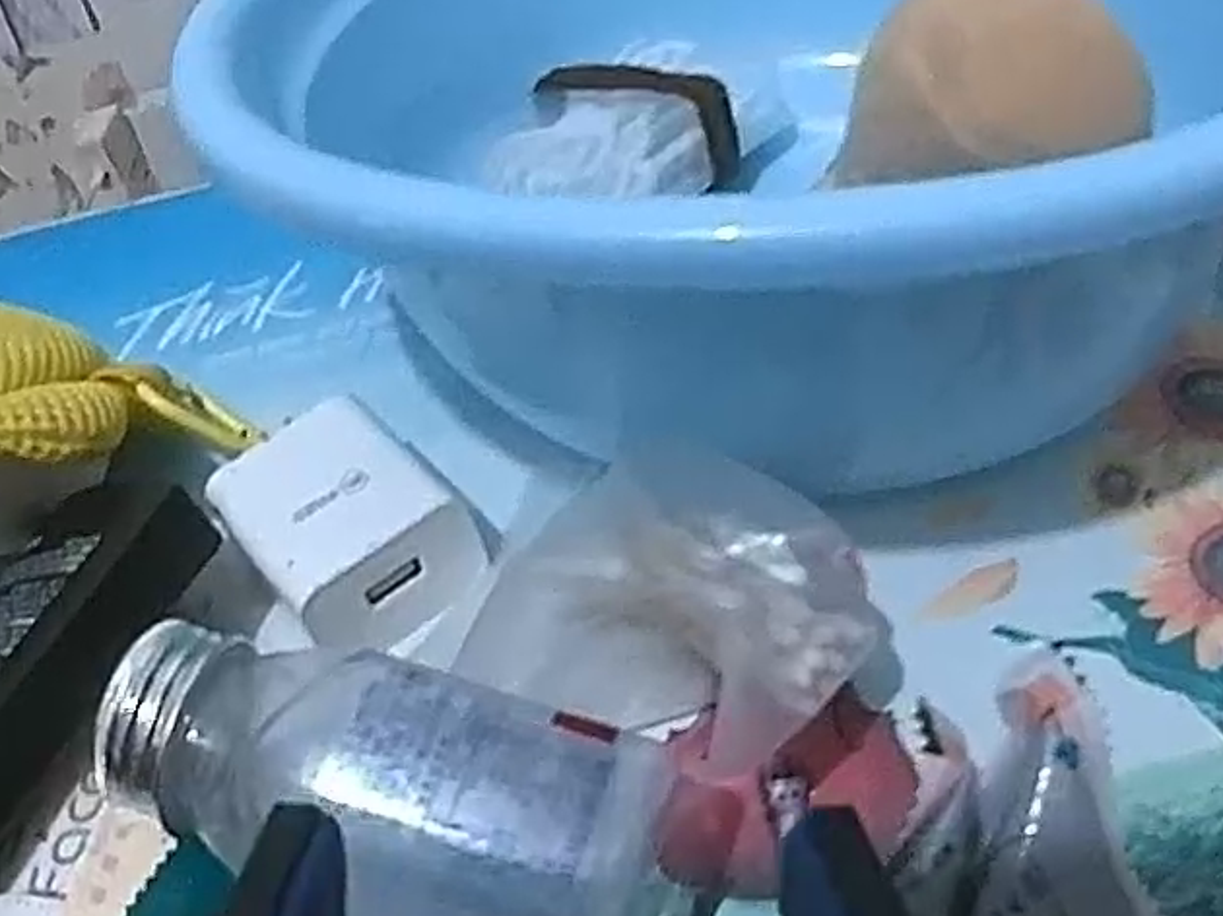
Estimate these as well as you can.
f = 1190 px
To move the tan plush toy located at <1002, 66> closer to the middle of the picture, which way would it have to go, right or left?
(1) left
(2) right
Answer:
1
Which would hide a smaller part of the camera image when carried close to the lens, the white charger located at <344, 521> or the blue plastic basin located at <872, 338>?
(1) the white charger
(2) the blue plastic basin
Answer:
1
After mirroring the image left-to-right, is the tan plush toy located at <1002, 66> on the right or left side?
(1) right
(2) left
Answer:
2
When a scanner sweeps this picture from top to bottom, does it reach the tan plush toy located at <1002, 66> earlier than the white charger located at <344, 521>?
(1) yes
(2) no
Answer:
1
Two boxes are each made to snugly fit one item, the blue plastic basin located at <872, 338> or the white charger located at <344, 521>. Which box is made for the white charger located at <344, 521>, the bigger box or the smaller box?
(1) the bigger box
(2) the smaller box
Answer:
2
